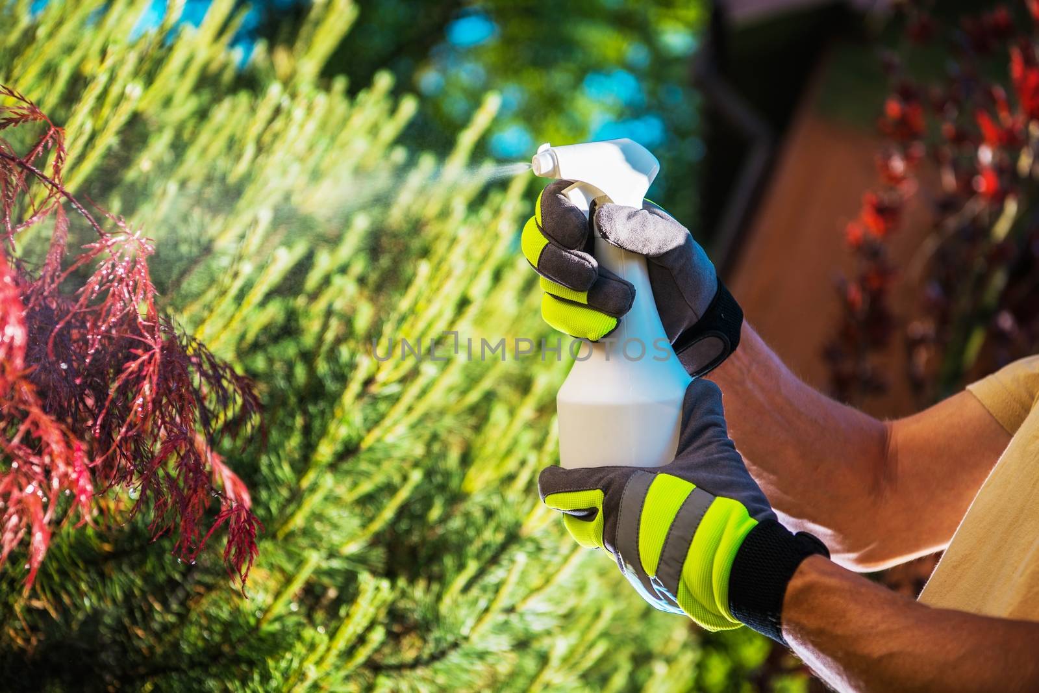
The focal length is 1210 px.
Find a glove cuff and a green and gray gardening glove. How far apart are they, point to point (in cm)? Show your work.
Glove cuff: at (767, 575), depth ≈ 85.6 cm
Green and gray gardening glove: at (688, 525), depth ≈ 87.0 cm
Gap across the image ≈ 6.3 cm
Depth gap = 87.0 - 85.6 = 1.4 cm
Distance = √(gap across the image² + depth gap²) = √(6.3² + 1.4²) = 6.5 cm
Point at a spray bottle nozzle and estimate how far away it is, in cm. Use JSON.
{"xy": [600, 167], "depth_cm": 97.5}
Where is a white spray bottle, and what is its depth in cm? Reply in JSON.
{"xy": [637, 351], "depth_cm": 97.7}
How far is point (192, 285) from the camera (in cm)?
117.8
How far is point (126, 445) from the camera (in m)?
0.870
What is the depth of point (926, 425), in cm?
117.0
